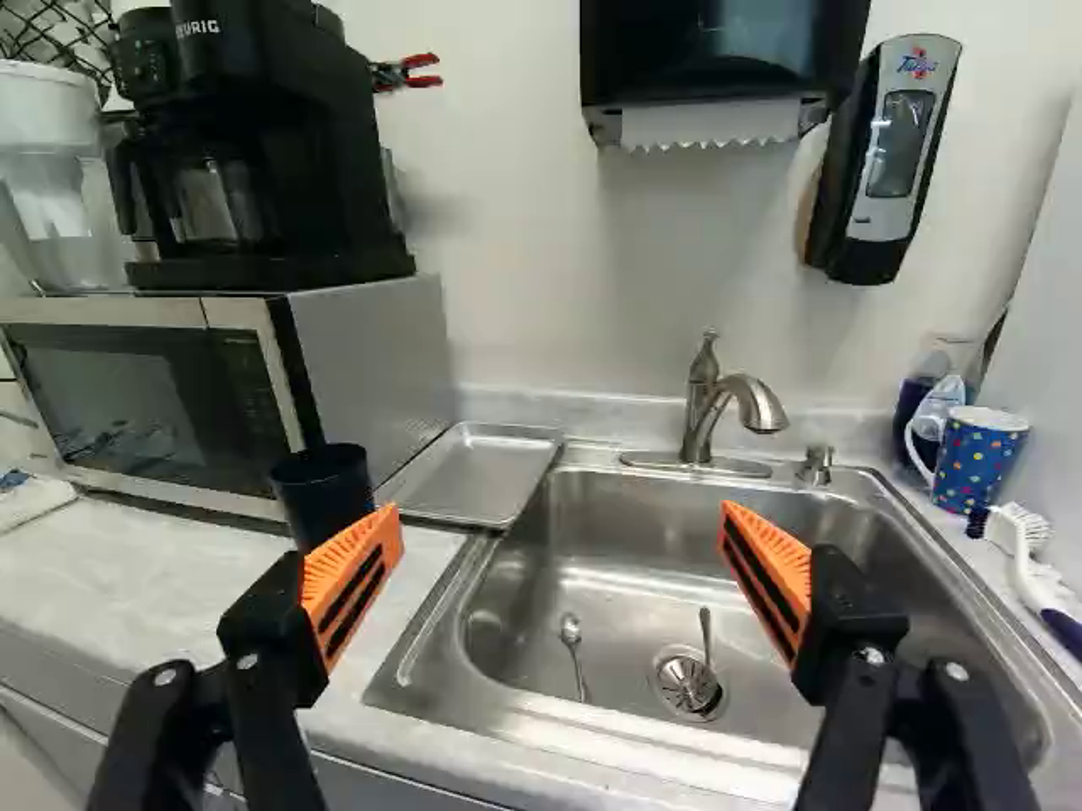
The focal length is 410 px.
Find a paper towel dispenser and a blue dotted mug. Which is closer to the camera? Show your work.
Paper towel dispenser: at (678, 71), depth ~ 44.0 cm
Blue dotted mug: at (983, 438), depth ~ 54.4 cm
Comparison: 44.0 < 54.4
Closer to the camera: paper towel dispenser
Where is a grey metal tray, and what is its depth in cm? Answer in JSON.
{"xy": [479, 473], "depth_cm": 72.2}
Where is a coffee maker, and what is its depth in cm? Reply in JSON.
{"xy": [245, 164], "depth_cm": 53.1}
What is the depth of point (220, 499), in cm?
55.6
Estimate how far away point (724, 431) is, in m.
0.792
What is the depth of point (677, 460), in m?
0.747
